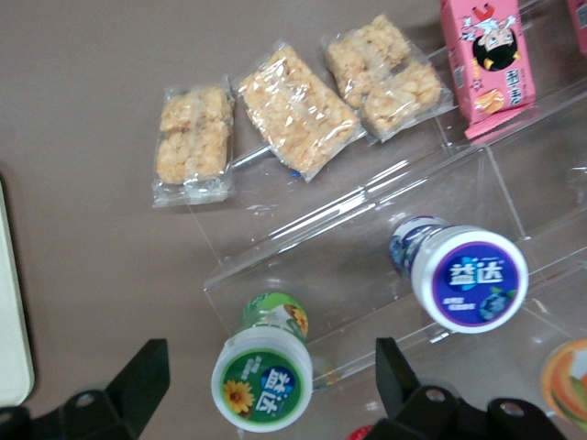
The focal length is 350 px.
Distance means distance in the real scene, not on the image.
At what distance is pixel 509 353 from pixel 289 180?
22.3cm

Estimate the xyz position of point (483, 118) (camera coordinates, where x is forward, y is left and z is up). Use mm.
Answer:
(279, -148, 81)

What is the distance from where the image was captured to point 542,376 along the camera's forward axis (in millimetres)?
200

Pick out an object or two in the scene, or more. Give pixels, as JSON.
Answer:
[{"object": "clear acrylic step rack", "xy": [367, 229]}]

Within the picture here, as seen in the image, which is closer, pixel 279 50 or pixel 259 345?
pixel 259 345

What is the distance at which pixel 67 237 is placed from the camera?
1.171ft

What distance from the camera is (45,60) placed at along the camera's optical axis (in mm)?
340

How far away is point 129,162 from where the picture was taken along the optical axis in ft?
1.141

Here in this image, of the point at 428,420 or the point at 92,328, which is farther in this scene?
the point at 92,328

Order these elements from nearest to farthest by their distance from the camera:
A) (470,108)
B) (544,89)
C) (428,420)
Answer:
(428,420)
(470,108)
(544,89)

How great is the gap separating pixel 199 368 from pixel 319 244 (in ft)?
0.674

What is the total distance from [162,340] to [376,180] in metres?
0.252

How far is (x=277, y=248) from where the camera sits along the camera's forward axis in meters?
0.269

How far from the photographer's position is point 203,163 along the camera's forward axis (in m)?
0.294

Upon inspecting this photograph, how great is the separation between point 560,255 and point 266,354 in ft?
1.043

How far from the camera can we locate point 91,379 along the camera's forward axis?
0.372 metres

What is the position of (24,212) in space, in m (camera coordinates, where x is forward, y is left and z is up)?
(0.356, 0.278, 0.009)

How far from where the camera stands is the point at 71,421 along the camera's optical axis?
8.8 centimetres
